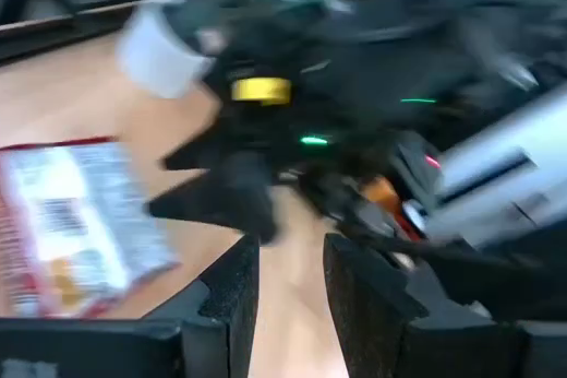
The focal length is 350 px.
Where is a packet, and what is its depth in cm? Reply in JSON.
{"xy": [81, 240], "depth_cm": 24.0}
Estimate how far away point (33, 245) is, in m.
0.22
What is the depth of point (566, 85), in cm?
271.6
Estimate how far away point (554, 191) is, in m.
2.67
